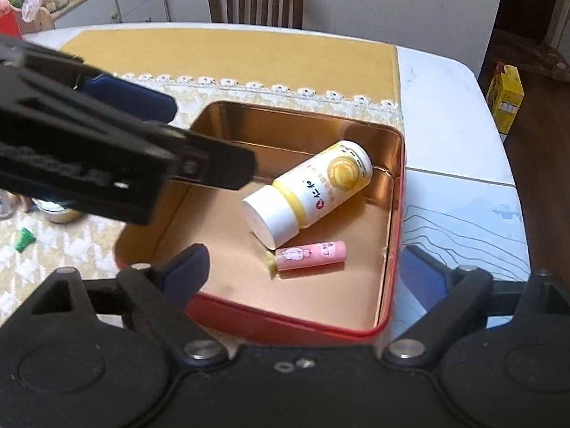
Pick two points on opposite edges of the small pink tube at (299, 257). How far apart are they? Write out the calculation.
True size ≈ 5.4 cm
Edges: (272, 262), (346, 251)
Size in pixels = √((346 - 272)² + (262 - 251)²) = 75 px
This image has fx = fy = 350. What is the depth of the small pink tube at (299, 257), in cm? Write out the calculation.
Depth = focal length × true size / size in pixels = 350 × 5.4 / 75 = 25.2 cm
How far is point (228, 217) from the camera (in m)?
0.291
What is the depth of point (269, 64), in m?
0.472
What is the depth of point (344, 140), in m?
0.308
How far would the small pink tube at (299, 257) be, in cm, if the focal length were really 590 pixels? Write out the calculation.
Depth = focal length × true size / size in pixels = 590 × 5.4 / 75 = 42.5 cm
